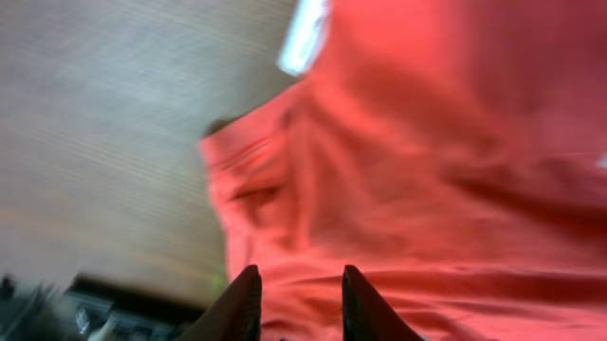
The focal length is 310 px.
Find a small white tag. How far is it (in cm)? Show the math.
Position in the image: (306, 36)
Edges: (289, 30), (324, 42)
Size in pixels = √((324 - 289)² + (42 - 30)²) = 37 px
Actual size ≈ 1.5 cm
Distance = focal length × actual size / size in pixels = 310 × 1.5 / 37 = 12.6 cm
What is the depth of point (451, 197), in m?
0.175
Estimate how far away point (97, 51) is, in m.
0.145
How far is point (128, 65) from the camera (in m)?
0.148
